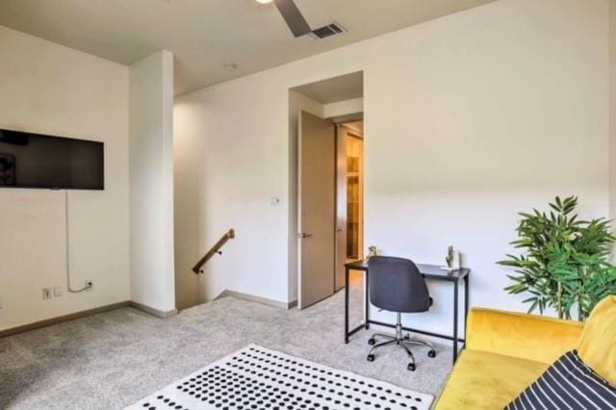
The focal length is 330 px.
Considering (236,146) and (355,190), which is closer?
(236,146)

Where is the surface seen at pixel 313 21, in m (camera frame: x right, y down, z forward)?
(0.05, -1.64, 2.96)

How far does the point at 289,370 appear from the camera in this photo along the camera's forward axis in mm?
2471

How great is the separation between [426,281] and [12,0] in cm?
426

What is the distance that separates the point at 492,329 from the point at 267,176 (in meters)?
2.94

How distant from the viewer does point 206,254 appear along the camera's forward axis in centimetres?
468

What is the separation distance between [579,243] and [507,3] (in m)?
1.94

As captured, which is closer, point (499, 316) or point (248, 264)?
point (499, 316)

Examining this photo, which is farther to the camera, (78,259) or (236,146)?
(236,146)

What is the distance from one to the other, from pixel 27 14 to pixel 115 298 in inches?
118

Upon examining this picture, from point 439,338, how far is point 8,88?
15.4 ft

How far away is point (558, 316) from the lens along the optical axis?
2074 millimetres

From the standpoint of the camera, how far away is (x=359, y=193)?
6316 millimetres

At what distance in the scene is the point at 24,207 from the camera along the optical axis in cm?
328

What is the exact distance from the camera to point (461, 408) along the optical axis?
4.42 feet

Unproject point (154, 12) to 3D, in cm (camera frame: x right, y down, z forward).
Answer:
(-132, -165, 285)

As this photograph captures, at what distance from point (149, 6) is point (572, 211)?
370 centimetres

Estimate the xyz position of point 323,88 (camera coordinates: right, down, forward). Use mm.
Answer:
(189, -1389, 3934)

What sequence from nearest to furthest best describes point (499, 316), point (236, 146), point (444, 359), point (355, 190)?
1. point (499, 316)
2. point (444, 359)
3. point (236, 146)
4. point (355, 190)

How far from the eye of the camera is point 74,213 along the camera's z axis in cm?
363

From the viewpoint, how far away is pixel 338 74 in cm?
353

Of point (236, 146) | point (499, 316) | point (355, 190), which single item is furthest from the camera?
point (355, 190)

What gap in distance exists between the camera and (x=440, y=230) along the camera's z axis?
296 centimetres
